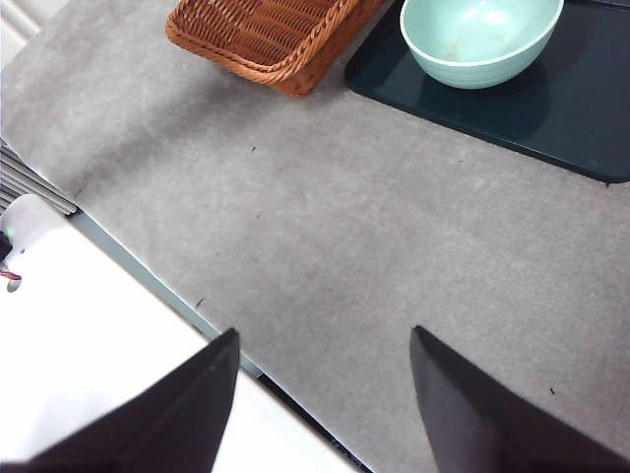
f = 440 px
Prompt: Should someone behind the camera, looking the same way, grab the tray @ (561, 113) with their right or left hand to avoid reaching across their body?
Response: right

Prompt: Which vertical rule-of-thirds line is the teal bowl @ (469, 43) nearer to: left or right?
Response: right

